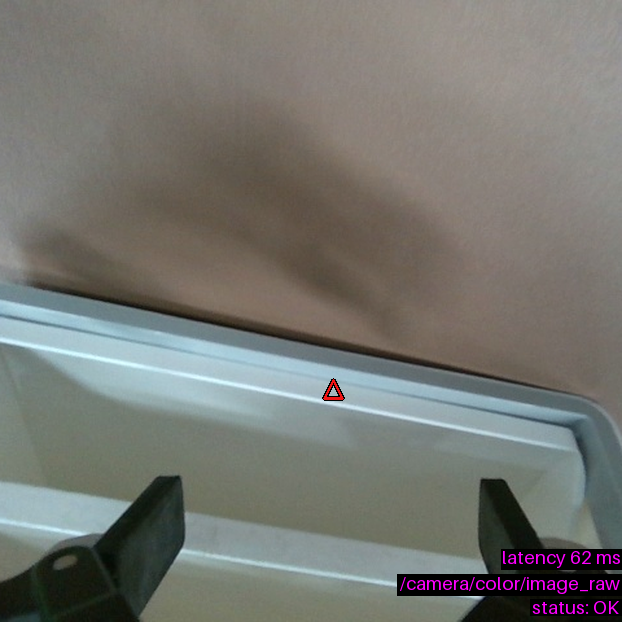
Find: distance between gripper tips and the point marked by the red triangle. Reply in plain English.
Around 5.3 cm to the point marked by the red triangle.

